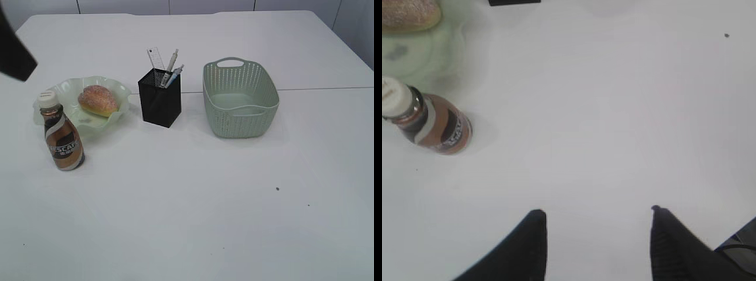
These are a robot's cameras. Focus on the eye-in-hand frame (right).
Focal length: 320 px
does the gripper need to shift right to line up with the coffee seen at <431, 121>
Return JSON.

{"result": false}

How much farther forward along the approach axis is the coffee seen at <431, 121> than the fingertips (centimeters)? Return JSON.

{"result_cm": 20.3}

